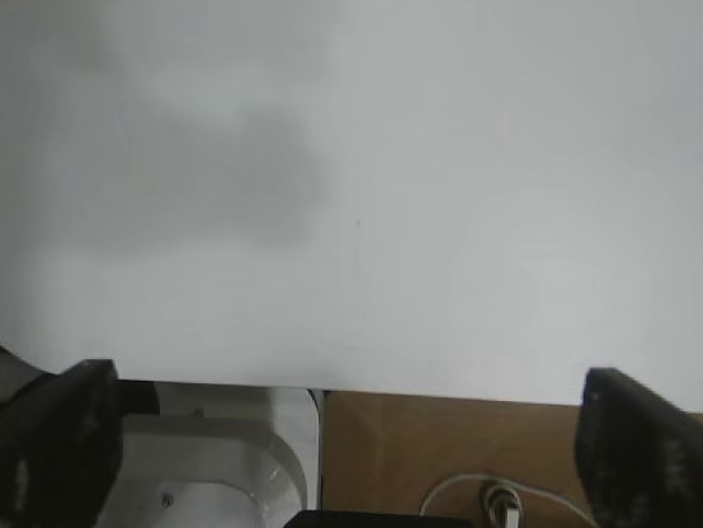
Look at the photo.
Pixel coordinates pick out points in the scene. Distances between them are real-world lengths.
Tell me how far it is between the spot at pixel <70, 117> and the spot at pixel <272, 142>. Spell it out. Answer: Nine centimetres.
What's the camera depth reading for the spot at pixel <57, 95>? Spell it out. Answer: Thirty centimetres.
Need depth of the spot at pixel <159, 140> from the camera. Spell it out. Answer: Thirty centimetres.
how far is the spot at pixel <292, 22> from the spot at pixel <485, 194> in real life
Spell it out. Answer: Twelve centimetres.
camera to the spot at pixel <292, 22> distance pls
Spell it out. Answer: Twenty-nine centimetres.
